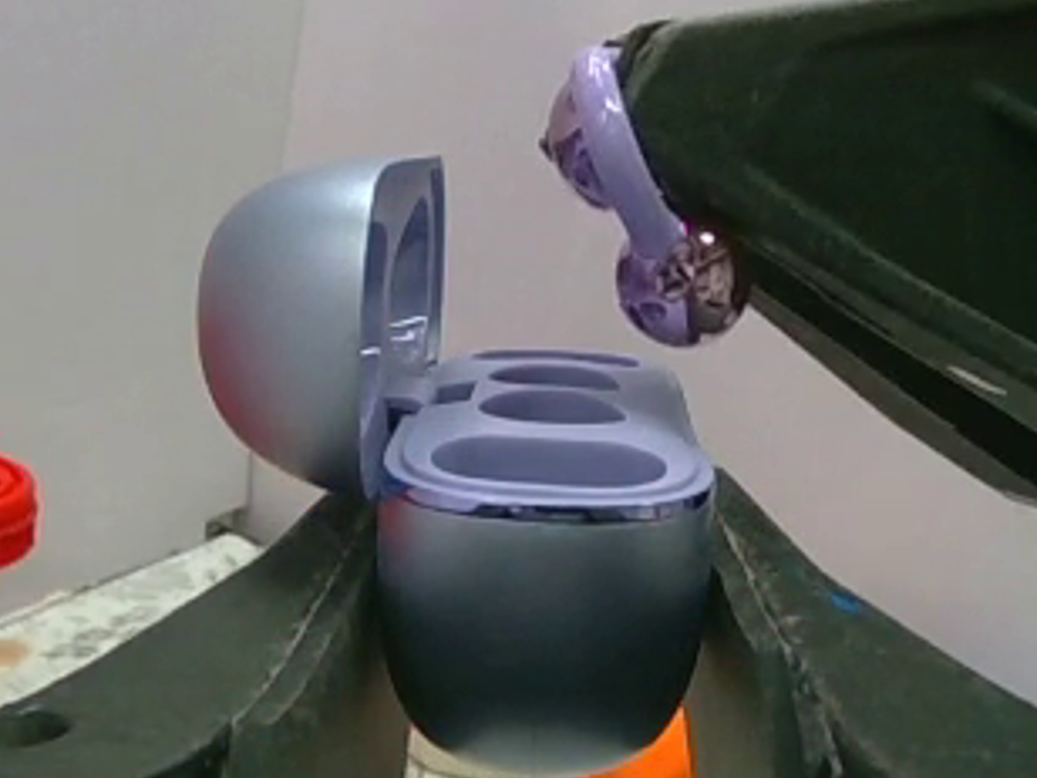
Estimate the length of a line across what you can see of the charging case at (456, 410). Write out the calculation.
Physical size: about 5.9 cm
Endpoints: (310, 172), (655, 735)
Apparent size = sqrt((655 - 310)^2 + (735 - 172)^2) = 660 px
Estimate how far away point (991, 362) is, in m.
0.123
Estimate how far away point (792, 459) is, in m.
0.781
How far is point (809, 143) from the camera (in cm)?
12.2
